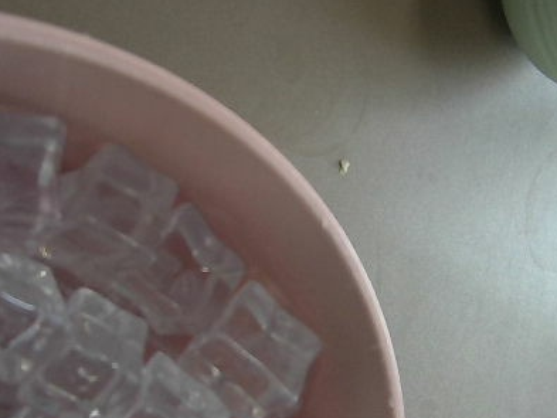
1. Is the surface at (430, 23) or is the surface at (169, 38) the farther one from the camera?
It's the surface at (430, 23).
